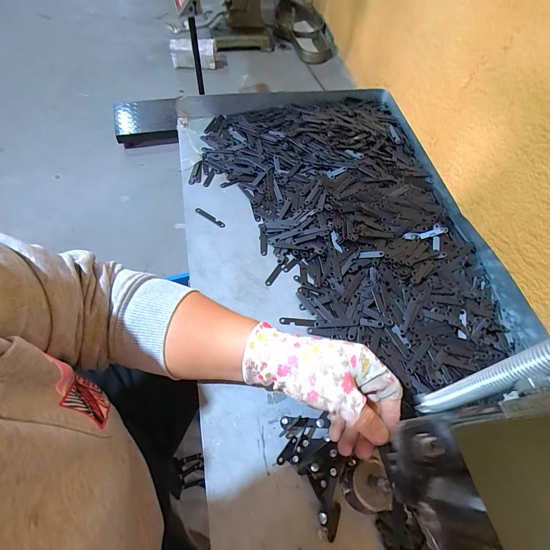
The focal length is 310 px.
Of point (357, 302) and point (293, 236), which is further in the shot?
point (293, 236)

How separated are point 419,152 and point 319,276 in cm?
30.4

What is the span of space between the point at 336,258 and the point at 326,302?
0.065 m

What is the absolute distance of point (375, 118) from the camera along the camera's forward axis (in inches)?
21.25

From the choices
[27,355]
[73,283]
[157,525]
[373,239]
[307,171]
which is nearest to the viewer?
[27,355]

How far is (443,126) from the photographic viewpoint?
53.64 inches

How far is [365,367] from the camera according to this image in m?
0.273

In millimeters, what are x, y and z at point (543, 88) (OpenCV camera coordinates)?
(881, -611, 1006)

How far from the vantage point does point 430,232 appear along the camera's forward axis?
418 millimetres

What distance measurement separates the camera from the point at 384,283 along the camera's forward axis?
389 millimetres

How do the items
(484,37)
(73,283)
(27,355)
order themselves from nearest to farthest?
1. (27,355)
2. (73,283)
3. (484,37)

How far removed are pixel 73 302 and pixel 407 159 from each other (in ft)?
1.665

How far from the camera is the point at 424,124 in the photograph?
1468 millimetres

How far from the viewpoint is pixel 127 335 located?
0.295 metres

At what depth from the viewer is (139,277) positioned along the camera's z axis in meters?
0.318

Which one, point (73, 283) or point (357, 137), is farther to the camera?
point (357, 137)

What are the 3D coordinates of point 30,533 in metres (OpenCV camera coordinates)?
(-0.150, 0.158, 0.187)

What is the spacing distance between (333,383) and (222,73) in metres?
2.377

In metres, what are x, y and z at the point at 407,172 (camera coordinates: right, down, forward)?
(0.207, -0.160, 0.482)

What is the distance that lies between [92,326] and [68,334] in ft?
0.069

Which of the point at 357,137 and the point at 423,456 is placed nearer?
the point at 423,456

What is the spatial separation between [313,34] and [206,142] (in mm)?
2290

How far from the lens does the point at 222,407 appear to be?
320 millimetres
